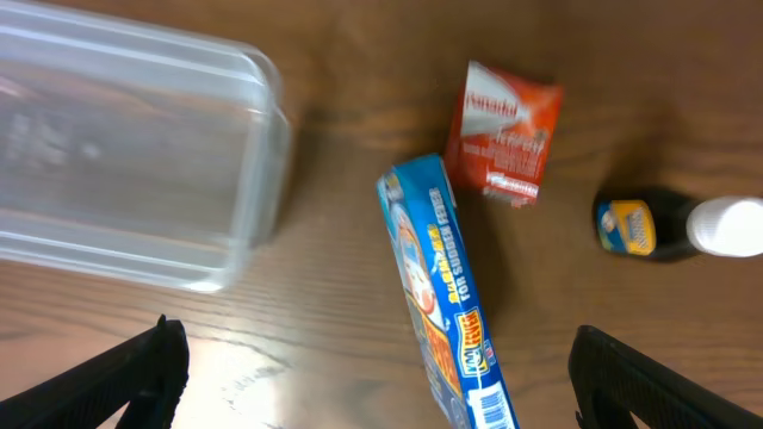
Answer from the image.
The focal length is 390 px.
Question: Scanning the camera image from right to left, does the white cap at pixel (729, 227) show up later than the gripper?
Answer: no

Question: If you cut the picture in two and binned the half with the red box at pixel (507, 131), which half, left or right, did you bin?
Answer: right

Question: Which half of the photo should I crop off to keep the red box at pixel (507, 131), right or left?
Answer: left

